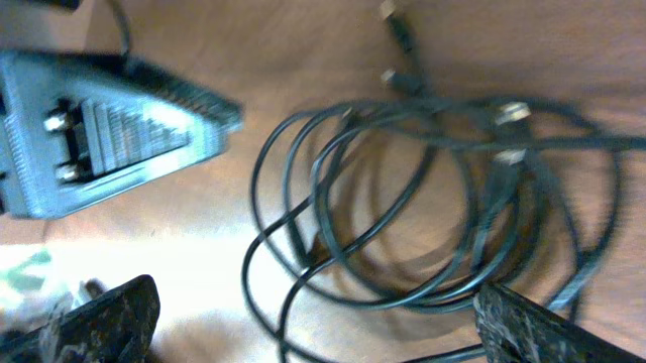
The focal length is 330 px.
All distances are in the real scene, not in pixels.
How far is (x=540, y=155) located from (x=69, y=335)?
0.201 m

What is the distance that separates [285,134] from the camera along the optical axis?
29.6cm

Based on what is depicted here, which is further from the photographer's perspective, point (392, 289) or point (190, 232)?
point (190, 232)

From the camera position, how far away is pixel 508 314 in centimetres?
8.0

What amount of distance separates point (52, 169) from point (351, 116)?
18.4 cm

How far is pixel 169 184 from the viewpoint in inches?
16.48

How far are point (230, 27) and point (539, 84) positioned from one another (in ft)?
1.051

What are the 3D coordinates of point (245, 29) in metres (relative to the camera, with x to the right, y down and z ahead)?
(-0.081, -0.163, 0.354)

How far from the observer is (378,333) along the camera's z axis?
0.218 m

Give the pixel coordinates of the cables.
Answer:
(502, 165)

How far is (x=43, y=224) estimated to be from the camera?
764mm

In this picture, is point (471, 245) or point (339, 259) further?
point (339, 259)

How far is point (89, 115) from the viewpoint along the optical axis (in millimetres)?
137

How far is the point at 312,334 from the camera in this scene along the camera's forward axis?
25.1cm

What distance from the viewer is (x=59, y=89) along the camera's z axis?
0.409 ft

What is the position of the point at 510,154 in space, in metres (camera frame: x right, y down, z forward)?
(0.103, -0.014, 0.176)

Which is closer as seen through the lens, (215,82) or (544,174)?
(544,174)

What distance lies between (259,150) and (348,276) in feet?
0.486
